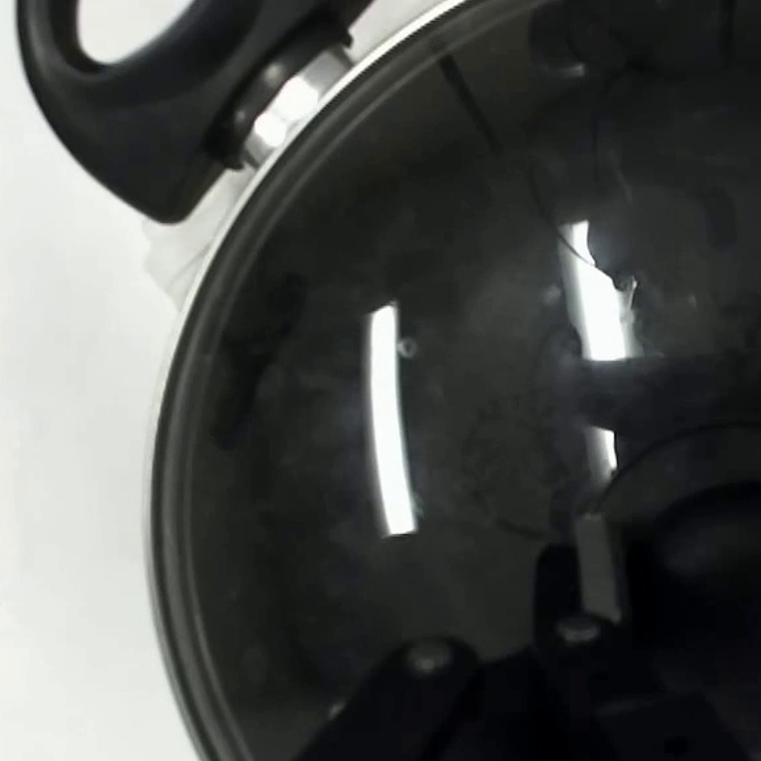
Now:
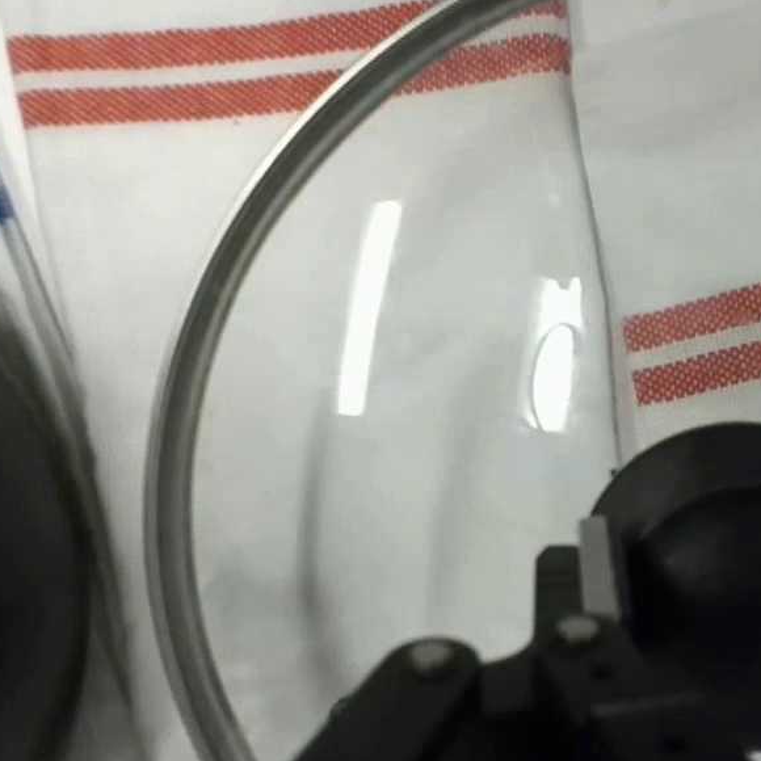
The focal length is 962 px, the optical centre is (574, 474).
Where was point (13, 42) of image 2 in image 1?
out of view
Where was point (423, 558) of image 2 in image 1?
out of view
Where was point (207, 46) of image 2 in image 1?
out of view
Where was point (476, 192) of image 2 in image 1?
out of view
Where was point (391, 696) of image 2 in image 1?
on the gripper
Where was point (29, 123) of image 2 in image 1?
out of view
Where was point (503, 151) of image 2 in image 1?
out of view
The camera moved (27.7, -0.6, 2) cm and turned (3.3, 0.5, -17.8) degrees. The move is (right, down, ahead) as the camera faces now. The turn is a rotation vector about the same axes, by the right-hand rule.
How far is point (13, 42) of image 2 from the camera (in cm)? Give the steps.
In image 1: out of view, so can't triangulate
Estimated depth ≈ 26.8 cm
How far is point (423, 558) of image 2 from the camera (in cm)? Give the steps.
In image 1: out of view, so can't triangulate
Estimated depth ≈ 27.2 cm
